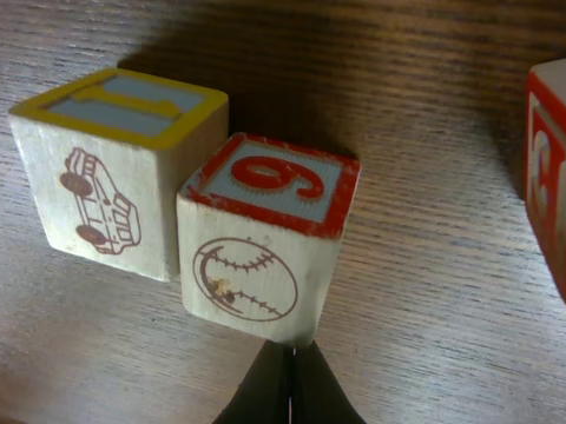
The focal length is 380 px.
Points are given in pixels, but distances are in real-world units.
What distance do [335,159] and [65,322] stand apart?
143 millimetres

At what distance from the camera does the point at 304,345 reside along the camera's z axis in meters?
0.076

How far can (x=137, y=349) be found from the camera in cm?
15.8

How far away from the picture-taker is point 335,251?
0.210ft

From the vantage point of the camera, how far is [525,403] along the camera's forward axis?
0.113 meters

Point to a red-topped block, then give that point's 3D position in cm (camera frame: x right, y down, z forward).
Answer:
[267, 240], at (-0.3, 0.5, 6.5)

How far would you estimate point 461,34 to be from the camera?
2.58 inches

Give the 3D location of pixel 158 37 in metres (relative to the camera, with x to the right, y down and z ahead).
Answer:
(-0.026, -0.037, 0.081)

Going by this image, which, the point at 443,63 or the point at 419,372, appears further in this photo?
the point at 419,372

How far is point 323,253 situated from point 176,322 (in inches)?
3.69

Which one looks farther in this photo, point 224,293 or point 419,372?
point 419,372

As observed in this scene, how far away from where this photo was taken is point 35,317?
166mm

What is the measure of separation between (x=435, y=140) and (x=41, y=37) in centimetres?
9.2

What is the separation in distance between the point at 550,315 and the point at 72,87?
12.0cm

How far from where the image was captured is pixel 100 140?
0.063m

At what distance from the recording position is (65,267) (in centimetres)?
13.9

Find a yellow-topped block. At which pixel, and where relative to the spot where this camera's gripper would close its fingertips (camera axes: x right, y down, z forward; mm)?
(117, 177), offset (-30, -40, -29)

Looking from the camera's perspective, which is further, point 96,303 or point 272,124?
point 96,303

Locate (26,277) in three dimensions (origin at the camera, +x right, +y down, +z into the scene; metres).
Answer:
(-0.100, 0.026, 0.150)
